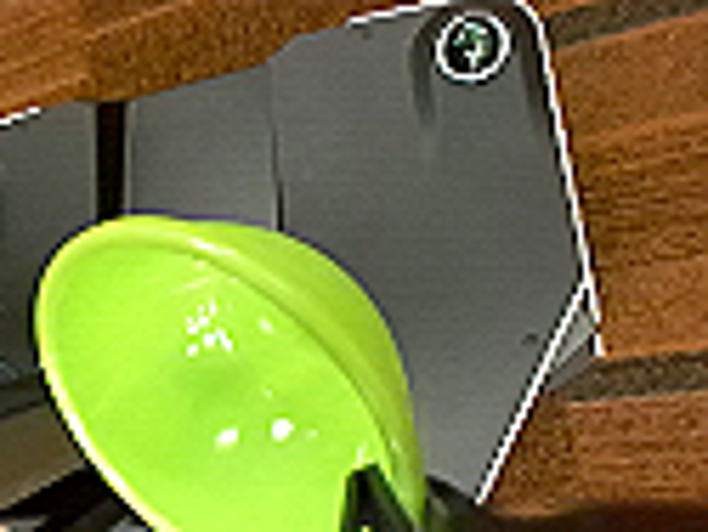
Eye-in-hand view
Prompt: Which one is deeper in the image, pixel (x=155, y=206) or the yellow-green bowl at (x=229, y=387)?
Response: Pixel (x=155, y=206)

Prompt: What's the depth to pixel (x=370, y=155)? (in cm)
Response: About 42.6 cm

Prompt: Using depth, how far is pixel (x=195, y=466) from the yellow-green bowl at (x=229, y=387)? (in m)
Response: About 0.027 m

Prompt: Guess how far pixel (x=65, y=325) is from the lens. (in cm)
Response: About 14.4 cm

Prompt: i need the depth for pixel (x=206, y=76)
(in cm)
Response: About 75.7 cm

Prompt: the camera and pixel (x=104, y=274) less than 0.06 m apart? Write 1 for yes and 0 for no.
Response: 0

